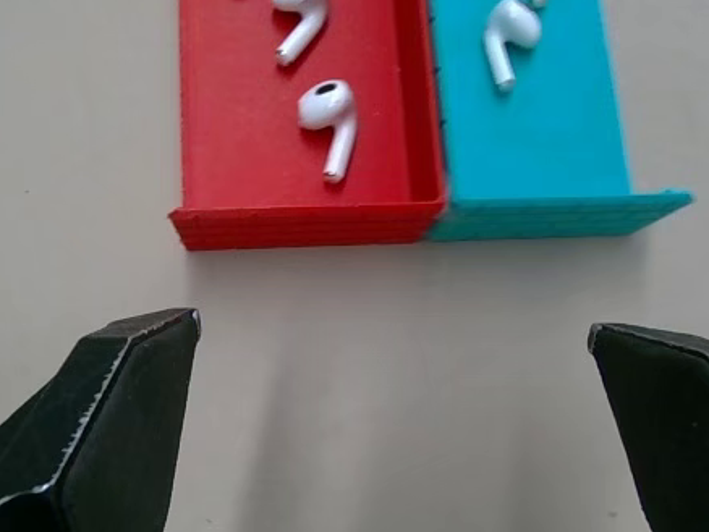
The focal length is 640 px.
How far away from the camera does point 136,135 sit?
7.67 inches

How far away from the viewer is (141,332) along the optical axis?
77 millimetres

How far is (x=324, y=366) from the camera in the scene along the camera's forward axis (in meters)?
0.181

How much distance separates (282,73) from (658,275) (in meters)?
0.134

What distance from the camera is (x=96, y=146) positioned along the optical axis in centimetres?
19.2

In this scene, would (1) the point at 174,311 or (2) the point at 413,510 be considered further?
(2) the point at 413,510

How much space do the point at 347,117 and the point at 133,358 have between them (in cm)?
13.8

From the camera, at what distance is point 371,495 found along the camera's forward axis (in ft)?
0.567

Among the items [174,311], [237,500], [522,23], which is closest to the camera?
[174,311]

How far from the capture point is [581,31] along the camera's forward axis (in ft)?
0.726

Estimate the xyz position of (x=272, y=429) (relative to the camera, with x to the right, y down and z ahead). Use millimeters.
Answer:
(-22, 45, 175)

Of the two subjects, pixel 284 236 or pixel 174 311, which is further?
pixel 284 236

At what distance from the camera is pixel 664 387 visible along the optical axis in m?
0.081

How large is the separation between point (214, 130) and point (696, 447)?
0.160m

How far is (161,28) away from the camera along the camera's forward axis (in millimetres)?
206

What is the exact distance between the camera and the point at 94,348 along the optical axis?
72 millimetres

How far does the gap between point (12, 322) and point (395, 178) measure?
0.117 metres

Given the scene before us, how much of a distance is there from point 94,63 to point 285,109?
0.061 m

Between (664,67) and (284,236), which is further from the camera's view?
(664,67)

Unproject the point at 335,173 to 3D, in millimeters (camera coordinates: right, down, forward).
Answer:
(-5, -27, 192)

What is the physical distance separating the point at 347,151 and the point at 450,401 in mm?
80

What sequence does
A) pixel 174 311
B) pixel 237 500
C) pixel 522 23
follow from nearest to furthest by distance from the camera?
1. pixel 174 311
2. pixel 237 500
3. pixel 522 23

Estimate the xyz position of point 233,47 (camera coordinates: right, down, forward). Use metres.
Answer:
(-0.038, -0.069, 0.204)
